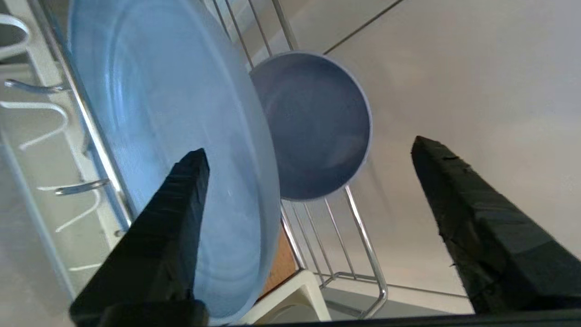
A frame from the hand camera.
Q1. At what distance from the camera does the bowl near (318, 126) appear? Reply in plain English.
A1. Along the camera's viewing axis, the bowl near (318, 126) is 25.6 centimetres out.

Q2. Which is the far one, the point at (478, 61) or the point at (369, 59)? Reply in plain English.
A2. Ranking the point at (478, 61) and the point at (369, 59) by depth, the farther comes out as the point at (369, 59).

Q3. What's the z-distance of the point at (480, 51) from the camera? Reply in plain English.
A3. Looking through the camera, the point at (480, 51) is about 25.1 centimetres away.

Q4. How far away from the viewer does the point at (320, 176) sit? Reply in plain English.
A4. The camera is separated from the point at (320, 176) by 25.6 centimetres.

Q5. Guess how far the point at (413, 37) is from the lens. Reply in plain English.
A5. The estimated depth of the point at (413, 37) from the camera is 28.9 centimetres.

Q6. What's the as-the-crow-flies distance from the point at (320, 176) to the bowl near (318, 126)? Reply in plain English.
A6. Going straight from the point at (320, 176) to the bowl near (318, 126) covers 4.3 centimetres.

